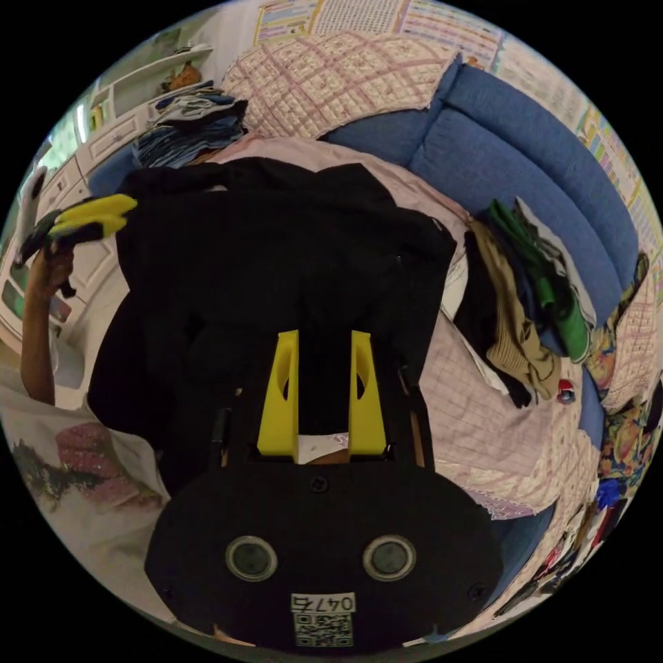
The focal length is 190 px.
Input: What's the straight distance from the spot at pixel [323, 166] over to the spot at pixel [494, 347], in centimetres? No need to be exact.
Output: 79
Input: What's the straight distance from the spot at pixel [499, 265] over to the spot at pixel [460, 243], in centimetres? No need to be exact.
Output: 22
Input: What's the straight distance from the spot at pixel [485, 372] over to the spot at pixel [454, 183], in centimetres? No need to be exact.
Output: 66
Input: the depth at the spot at pixel [323, 166], in centimetres? No need to be exact.
Output: 55
